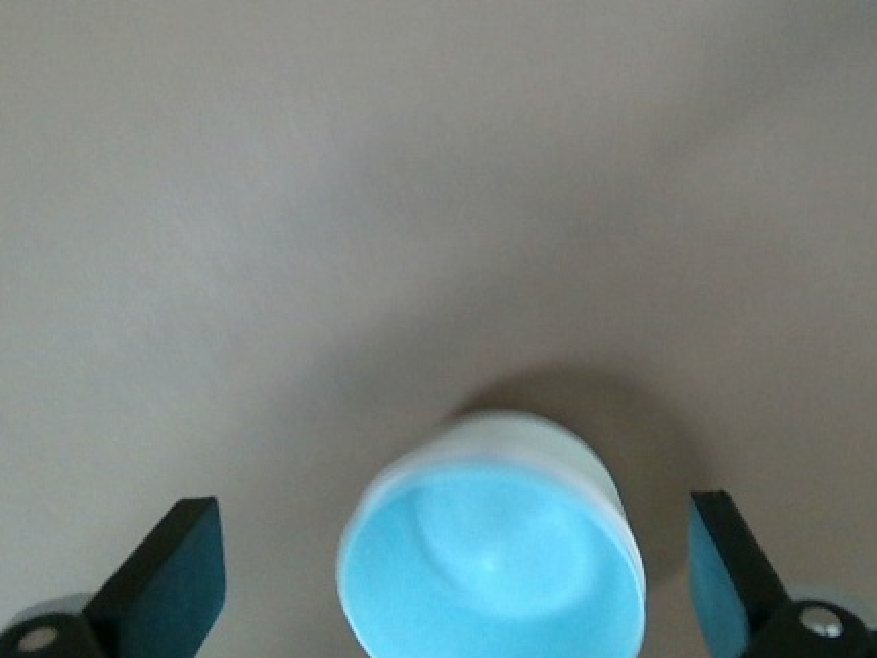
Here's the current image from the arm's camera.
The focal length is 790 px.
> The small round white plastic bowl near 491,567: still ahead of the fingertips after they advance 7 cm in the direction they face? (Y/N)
Y
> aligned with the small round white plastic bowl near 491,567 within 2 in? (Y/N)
N
